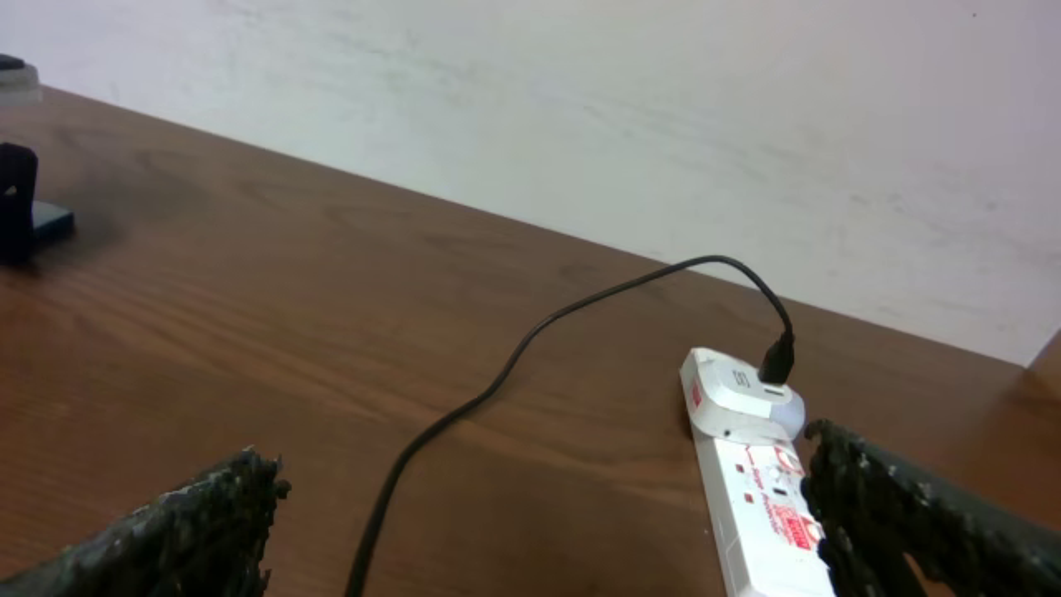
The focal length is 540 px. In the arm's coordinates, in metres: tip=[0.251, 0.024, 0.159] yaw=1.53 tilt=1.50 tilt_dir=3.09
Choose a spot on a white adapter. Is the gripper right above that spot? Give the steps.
White adapter: pixel (746, 413)
Where the gripper would land: below the image
Gap right in the image ≈ 0.164 m
Gap up in the image ≈ 0.189 m
Image right, in the arm's axes = (cos(yaw), sin(yaw)) = (cos(1.53), sin(1.53)) = (0.041, 0.999)
Image up, in the arm's axes = (-sin(yaw), cos(yaw)) = (-0.999, 0.041)
Move = gap right × image right + gap up × image up = 0.164 × (0.041, 0.999) + 0.189 × (-0.999, 0.041) = (-0.182, 0.172) m
New position = tip + move = (0.251, 0.024) + (-0.182, 0.172) = (0.069, 0.196) m
Length of the move = √((-0.182)² + 0.172²) = 0.250 m
Lined up (within 0.02 m)? 0.250 ≥ 0.02, so no
